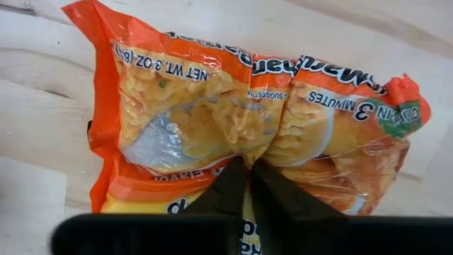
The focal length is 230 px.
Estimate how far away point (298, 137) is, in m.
0.092
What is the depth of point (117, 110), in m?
0.098
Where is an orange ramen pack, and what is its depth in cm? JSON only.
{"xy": [203, 102], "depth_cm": 9.1}
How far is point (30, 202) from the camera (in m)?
0.132
